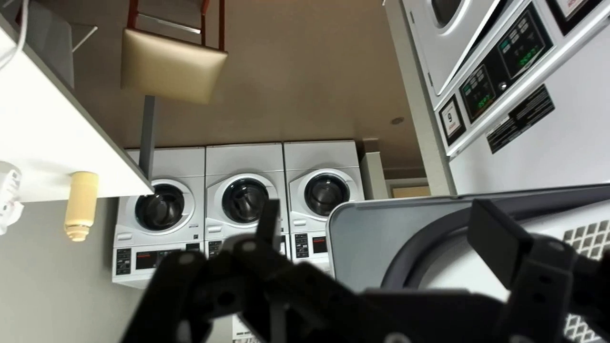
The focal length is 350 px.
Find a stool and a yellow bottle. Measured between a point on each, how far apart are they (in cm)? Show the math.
Stool: at (172, 67), depth ≈ 143.9 cm
Yellow bottle: at (81, 205), depth ≈ 154.8 cm
Gap across the image ≈ 72.9 cm
Depth gap = 154.8 − 143.9 = 10.9 cm
Distance = √(gap across the image² + depth gap²) = √(72.9² + 10.9²) = 73.7 cm
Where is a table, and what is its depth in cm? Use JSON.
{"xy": [57, 138], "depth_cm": 127.1}
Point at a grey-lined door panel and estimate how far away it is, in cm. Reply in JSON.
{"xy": [367, 238], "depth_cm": 28.7}
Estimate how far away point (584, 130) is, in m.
0.701
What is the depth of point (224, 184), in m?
3.517
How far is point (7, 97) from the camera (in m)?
1.014
